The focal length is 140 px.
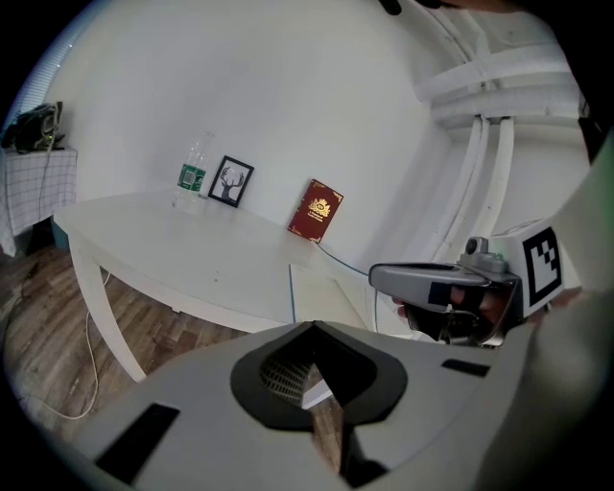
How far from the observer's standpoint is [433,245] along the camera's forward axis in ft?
1.901

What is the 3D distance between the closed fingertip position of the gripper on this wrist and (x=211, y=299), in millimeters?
131

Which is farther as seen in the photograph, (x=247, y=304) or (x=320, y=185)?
(x=320, y=185)

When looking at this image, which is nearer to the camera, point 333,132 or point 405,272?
point 405,272

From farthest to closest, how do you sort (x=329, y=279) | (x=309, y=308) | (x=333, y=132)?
(x=333, y=132), (x=329, y=279), (x=309, y=308)

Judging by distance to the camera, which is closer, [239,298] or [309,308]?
[239,298]

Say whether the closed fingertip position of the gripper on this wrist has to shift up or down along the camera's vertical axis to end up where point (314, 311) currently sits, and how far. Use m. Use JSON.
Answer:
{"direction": "down", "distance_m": 0.051}

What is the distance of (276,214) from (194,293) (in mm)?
560

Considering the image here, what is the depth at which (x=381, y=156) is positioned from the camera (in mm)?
658

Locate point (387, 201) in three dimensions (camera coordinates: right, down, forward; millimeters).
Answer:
(451, -269, 758)

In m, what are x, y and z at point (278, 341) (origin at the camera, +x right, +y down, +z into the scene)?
(-0.018, 0.056, 0.077)

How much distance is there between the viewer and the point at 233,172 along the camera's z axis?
54.2cm

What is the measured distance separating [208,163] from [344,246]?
2.598ft

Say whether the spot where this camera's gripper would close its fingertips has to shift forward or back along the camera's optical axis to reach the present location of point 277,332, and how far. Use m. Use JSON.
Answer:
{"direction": "back", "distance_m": 0.019}

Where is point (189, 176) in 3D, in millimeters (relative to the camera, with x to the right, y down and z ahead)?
(-270, -162, 253)

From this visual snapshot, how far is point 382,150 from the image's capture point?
0.644m

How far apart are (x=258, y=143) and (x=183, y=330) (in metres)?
1.039

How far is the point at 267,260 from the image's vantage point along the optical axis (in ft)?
1.019

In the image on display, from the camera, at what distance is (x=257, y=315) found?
0.167 metres

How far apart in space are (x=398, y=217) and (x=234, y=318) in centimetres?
96.6

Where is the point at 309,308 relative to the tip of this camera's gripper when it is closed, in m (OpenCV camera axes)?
(-0.007, 0.046, 0.119)

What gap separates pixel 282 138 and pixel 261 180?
0.211 metres

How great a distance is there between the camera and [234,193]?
0.570 metres

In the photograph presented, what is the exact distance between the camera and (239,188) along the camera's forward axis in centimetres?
57.1

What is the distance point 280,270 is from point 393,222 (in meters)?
0.809

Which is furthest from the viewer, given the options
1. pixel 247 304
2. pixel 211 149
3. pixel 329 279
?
pixel 211 149

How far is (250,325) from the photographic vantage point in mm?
164
